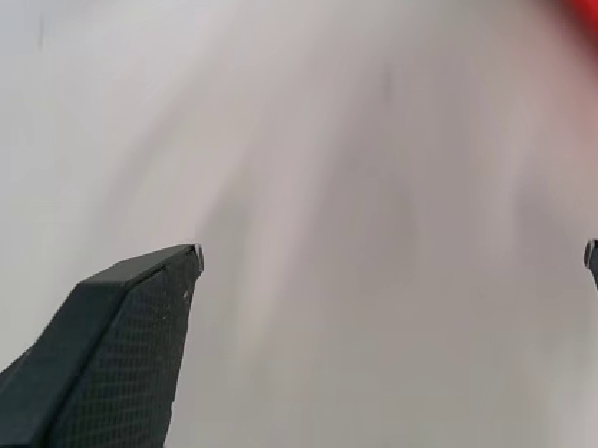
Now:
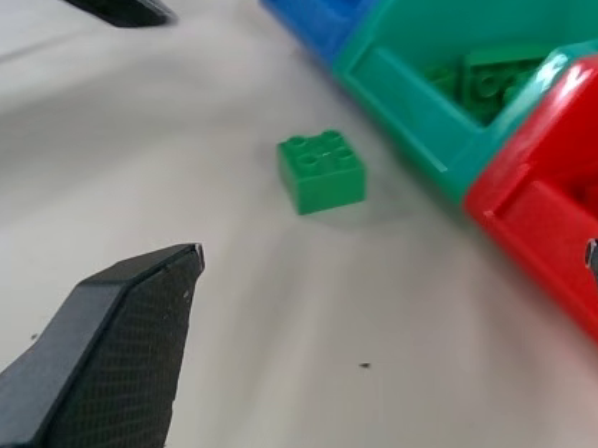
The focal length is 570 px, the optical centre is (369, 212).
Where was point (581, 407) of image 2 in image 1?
[595, 140]
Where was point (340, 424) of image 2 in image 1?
[353, 137]
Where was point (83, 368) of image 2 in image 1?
on the gripper
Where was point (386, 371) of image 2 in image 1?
[402, 94]
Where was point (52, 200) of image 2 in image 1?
out of view
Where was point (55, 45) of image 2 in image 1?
out of view
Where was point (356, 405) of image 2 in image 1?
[369, 122]
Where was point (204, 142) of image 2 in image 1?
out of view
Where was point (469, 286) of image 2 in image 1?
[495, 21]
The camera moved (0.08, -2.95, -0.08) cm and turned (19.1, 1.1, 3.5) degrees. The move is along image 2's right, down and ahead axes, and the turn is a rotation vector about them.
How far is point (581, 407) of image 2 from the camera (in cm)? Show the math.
Match in image 1: (595, 140)
Lens distortion: small
With the camera's turn undone = (595, 140) rotated by (-19.1, -1.1, -3.5) degrees = (586, 318)
Disparity in y = 318 - 407 = -89 px
Pixels from centre = 318 - 212 = 106 px
Depth = (focal length · move down - pixels from centre · move ahead) / disparity = (570 · (-2.95) - 106 · (-0.08)) / (-89) = (-1681.5 - (-8.48)) / (-89) = -1673.02 / (-89) = 18.8 cm
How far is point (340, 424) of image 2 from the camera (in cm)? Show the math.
Match in image 1: (353, 137)
Lens distortion: small
With the camera's turn undone = (353, 137) rotated by (-19.1, -1.1, -3.5) degrees = (343, 330)
Disparity in y = 330 - 424 = -94 px
Pixels from centre = 330 - 212 = 118 px
Depth = (focal length · move down - pixels from centre · move ahead) / disparity = (570 · (-2.95) - 118 · (-0.08)) / (-94) = (-1681.5 - (-9.44)) / (-94) = -1672.06 / (-94) = 17.8 cm
